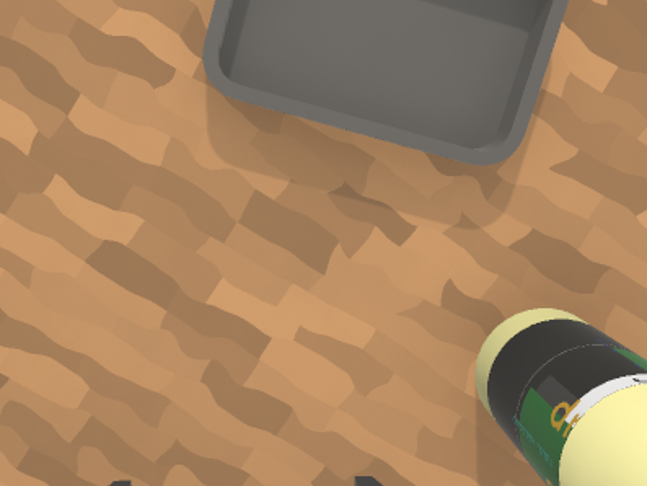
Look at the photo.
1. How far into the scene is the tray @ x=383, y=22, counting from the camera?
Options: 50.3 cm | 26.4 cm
26.4 cm
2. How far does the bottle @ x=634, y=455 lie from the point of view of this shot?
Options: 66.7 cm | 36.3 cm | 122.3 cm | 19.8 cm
19.8 cm
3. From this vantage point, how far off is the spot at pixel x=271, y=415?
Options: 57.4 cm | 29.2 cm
29.2 cm
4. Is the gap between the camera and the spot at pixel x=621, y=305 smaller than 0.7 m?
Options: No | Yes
Yes
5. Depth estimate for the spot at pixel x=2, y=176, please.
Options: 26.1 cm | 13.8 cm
26.1 cm
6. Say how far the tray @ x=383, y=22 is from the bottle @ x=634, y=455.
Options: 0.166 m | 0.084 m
0.166 m
